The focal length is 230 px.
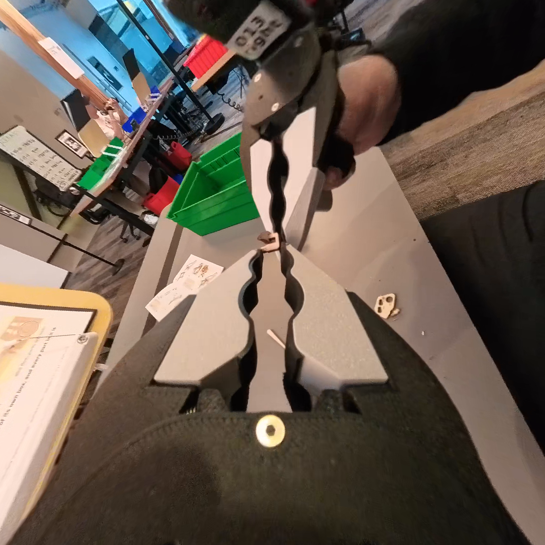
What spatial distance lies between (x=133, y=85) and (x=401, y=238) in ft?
12.599

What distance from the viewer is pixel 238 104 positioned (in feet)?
11.117

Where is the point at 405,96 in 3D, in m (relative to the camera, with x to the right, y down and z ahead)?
(0.116, -0.153, 0.199)

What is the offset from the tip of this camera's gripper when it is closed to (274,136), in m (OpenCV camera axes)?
(0.001, -0.096, 0.036)

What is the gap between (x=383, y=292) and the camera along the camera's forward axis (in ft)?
0.952

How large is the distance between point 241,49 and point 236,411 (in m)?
0.391

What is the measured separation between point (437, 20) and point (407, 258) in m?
0.220

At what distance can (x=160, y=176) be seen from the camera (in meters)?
2.696

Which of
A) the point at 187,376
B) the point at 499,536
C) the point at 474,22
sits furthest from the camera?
the point at 474,22

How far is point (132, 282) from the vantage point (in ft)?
8.185

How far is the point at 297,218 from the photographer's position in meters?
0.157

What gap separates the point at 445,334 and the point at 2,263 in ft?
17.277

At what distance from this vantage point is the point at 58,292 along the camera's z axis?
1.119 ft

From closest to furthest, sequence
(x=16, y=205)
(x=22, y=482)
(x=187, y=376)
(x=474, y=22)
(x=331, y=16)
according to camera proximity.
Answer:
(x=187, y=376)
(x=474, y=22)
(x=22, y=482)
(x=331, y=16)
(x=16, y=205)

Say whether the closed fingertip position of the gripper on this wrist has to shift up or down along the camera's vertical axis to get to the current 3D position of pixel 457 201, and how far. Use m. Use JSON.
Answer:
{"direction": "up", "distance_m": 0.284}

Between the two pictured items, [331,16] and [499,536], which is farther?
[331,16]

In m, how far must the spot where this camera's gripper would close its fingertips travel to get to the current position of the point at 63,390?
0.309

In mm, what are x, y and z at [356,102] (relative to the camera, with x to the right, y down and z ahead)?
(65, -132, 177)

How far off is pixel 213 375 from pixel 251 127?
198mm

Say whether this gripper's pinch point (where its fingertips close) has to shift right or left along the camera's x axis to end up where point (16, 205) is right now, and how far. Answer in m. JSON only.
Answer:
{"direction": "left", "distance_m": 5.371}

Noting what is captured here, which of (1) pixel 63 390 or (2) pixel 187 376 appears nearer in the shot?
(2) pixel 187 376

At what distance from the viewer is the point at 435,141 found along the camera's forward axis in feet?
3.857

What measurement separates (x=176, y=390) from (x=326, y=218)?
0.387 metres

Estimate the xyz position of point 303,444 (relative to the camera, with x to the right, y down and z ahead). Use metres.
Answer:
(0.006, 0.035, 0.047)

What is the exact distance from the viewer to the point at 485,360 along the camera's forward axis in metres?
0.211

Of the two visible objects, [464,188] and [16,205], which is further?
[16,205]

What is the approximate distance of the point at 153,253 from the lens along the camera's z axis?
76.7cm
